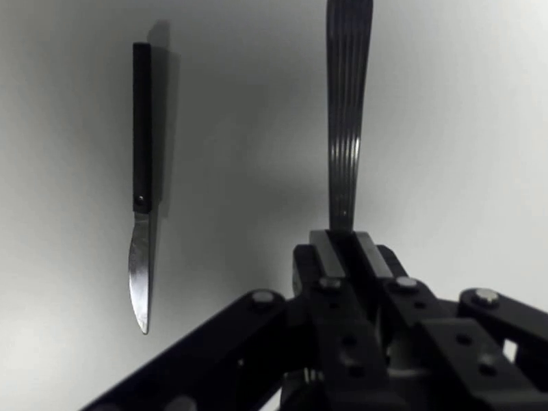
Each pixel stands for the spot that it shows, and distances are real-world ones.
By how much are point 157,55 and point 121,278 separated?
0.549 feet

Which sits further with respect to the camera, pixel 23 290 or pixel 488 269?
pixel 23 290

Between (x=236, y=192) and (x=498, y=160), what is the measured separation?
0.511 ft

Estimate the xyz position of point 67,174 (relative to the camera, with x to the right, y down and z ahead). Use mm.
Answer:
(-145, -22, 348)

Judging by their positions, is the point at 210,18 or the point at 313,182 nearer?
the point at 210,18

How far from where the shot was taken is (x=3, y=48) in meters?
0.324

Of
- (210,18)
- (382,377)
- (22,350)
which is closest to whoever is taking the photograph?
(382,377)

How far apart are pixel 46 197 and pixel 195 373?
307 mm

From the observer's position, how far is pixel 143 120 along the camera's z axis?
31.3 cm

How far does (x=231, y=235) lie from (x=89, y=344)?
167mm

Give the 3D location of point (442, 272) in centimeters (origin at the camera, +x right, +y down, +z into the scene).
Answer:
(10.4, 4.2, 31.4)

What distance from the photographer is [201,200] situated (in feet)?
1.092

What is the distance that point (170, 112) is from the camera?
0.315 metres

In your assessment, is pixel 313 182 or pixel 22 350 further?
pixel 22 350

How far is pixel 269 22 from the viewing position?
11.11 inches

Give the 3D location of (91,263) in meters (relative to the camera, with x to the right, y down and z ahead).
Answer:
(-0.138, 0.044, 0.373)

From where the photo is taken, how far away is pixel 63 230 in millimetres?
368

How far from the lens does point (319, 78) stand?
0.287 metres

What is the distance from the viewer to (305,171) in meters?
0.310

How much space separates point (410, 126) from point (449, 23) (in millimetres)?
56

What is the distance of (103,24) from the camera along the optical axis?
0.303m

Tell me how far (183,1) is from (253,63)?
0.176 ft

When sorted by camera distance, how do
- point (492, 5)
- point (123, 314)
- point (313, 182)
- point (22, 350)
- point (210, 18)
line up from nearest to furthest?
point (492, 5) < point (210, 18) < point (313, 182) < point (123, 314) < point (22, 350)
